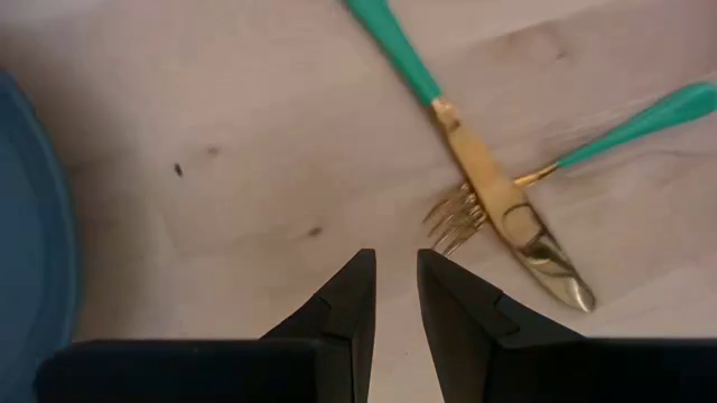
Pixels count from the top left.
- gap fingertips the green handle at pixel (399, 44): 92 millimeters
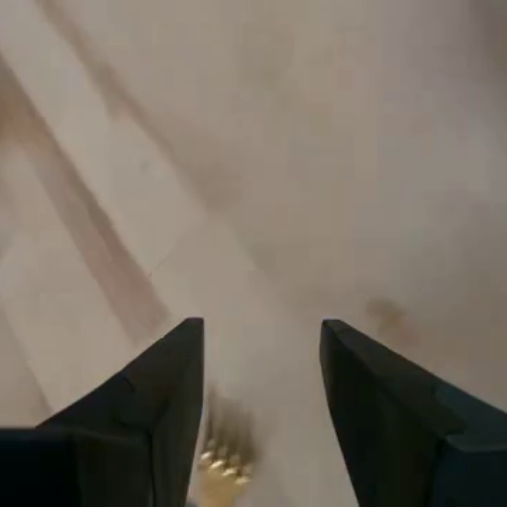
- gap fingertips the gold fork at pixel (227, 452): 103 millimeters
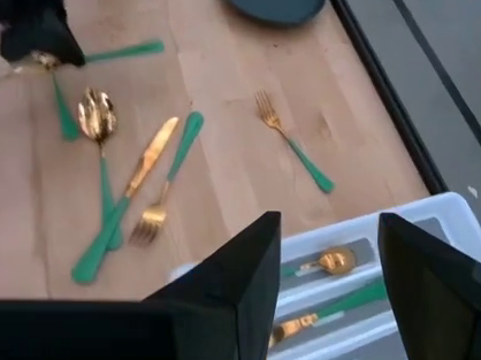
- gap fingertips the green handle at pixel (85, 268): 373 millimeters
